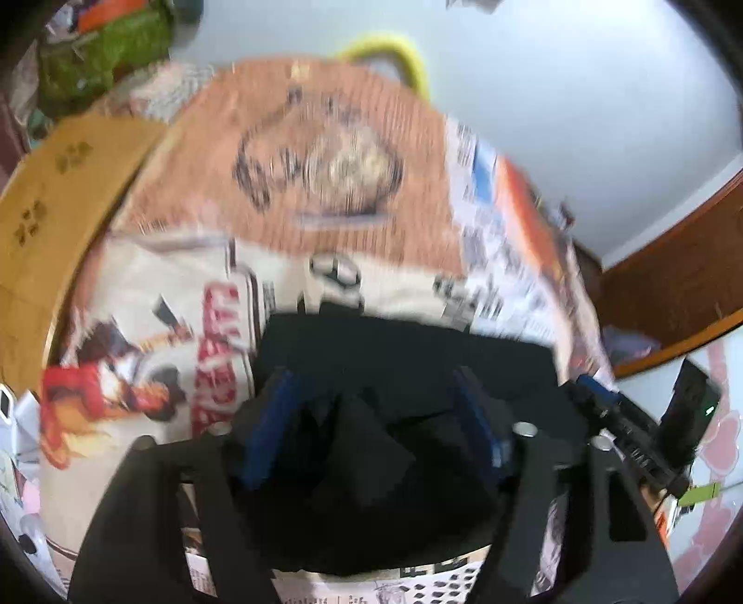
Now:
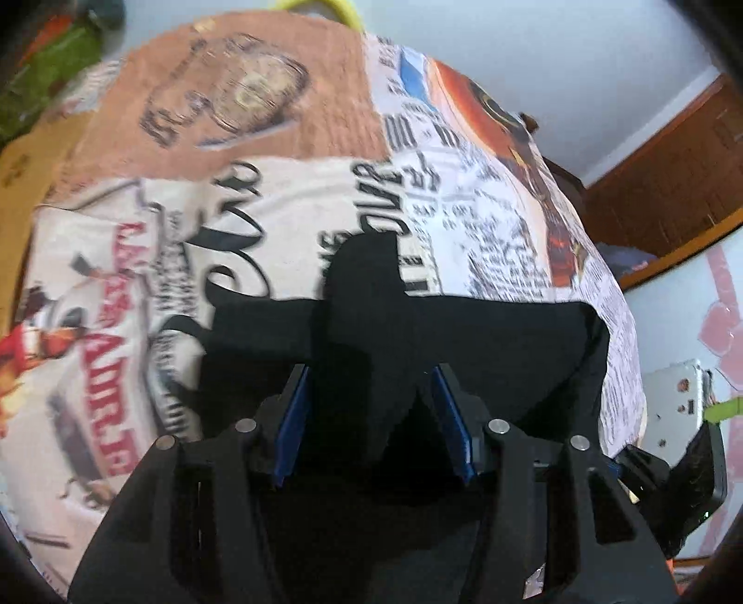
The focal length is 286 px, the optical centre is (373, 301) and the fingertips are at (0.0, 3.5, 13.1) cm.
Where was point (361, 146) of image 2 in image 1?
[442, 259]
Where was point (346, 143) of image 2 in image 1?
[430, 254]
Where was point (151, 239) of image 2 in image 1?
[244, 311]
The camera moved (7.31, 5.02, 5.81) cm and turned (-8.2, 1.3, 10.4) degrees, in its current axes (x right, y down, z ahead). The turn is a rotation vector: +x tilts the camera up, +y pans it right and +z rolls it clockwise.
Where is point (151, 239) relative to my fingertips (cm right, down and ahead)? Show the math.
Match in image 1: (244, 311)
Lens distortion: too large to triangulate
Depth by eye ≈ 20.9 cm
Right of the camera ≈ -21.4 cm
Down from the camera ≈ -6.0 cm
Offset = (right, down, depth) − fingertips = (-21.4, -6.0, 20.9) − (0.0, 3.5, 13.1) = (-21.4, -9.5, 7.8) cm
Would closing now pinch that exact spot? no
